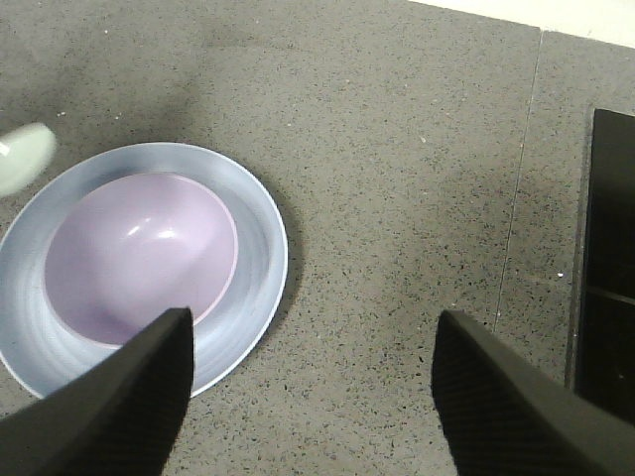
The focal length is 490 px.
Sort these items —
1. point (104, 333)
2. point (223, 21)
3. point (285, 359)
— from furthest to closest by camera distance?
point (223, 21)
point (285, 359)
point (104, 333)

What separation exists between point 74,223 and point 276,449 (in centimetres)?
21.7

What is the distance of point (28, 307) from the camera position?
0.371 m

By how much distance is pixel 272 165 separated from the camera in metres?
0.455

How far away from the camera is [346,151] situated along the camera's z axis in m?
0.463

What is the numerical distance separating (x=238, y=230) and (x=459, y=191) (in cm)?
19.8

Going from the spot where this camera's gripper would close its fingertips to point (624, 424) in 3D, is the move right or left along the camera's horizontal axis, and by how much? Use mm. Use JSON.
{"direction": "right", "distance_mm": 45}

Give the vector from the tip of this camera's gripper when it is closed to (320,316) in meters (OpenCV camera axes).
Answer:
(0.003, 0.044, 0.259)

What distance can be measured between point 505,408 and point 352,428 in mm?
281

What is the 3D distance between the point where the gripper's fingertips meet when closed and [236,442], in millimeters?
252

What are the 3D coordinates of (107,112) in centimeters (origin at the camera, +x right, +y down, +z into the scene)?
(-20.7, -10.8, 49.0)

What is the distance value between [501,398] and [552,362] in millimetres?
321

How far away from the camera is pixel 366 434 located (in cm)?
33.8

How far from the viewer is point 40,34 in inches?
21.78

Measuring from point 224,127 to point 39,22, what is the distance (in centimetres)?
27.7

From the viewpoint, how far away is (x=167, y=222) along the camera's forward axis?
0.403 meters

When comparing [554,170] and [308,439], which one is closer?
[308,439]

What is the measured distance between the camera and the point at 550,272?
399 mm

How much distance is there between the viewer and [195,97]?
1.637 feet

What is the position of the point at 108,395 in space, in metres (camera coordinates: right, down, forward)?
(-0.033, 0.027, 0.078)

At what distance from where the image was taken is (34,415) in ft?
0.235

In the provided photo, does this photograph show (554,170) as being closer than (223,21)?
Yes

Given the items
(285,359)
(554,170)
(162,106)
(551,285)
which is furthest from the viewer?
(162,106)

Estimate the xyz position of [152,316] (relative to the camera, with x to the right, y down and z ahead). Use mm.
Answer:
(-123, 71, 368)

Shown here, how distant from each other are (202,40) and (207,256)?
0.279 m

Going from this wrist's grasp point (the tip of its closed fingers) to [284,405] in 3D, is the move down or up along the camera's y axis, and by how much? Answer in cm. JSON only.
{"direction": "down", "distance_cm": 10.0}

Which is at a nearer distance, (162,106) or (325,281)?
(325,281)
